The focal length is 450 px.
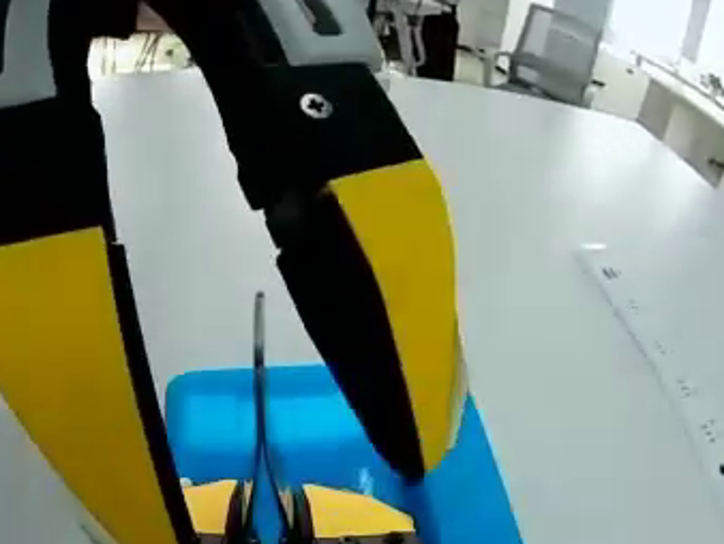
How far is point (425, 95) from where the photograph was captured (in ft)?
2.10

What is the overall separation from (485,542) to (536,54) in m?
2.60

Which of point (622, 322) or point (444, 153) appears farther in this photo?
point (444, 153)

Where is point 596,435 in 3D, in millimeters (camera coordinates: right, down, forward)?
(148, 96, 238)

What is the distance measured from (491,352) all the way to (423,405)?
22.0 cm

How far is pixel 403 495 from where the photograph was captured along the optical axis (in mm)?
192

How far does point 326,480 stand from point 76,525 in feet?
0.38

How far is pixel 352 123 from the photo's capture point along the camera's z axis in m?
0.07

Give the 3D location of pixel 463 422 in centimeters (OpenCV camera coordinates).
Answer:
(4.4, 6.2, 17.9)

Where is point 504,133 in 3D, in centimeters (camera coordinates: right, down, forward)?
(20.0, -18.5, 58.0)

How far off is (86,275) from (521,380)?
0.26 metres

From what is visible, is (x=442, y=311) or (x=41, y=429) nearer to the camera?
(x=41, y=429)

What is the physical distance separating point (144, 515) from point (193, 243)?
0.27 m

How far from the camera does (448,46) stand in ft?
7.39

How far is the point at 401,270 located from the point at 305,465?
0.512ft

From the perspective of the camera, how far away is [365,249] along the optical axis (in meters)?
0.07

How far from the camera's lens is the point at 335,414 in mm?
194

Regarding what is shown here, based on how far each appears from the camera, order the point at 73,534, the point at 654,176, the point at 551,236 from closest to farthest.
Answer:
the point at 73,534 → the point at 551,236 → the point at 654,176

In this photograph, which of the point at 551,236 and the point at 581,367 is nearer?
the point at 581,367

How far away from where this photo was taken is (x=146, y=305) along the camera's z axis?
24.9 centimetres

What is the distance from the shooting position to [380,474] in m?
0.20

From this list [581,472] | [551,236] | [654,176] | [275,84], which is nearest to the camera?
[275,84]

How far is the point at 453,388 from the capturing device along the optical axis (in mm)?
71
